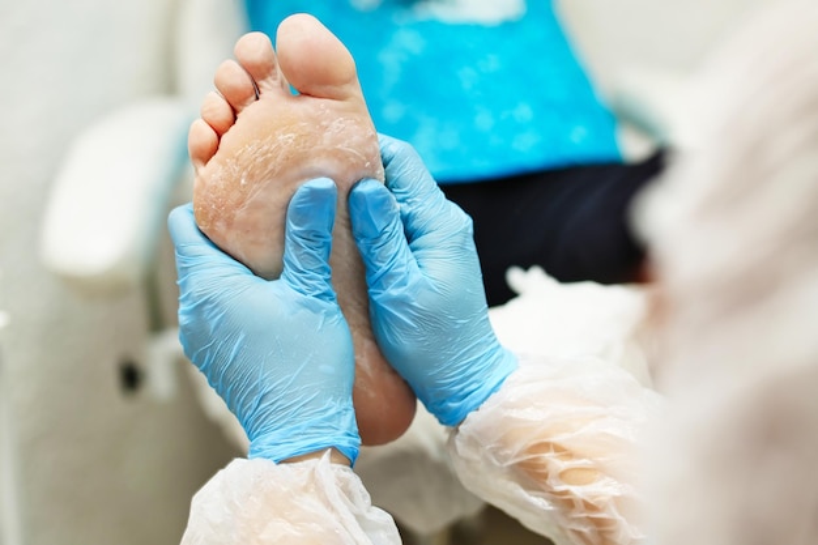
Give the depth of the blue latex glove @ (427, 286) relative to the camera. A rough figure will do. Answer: ~0.66 m
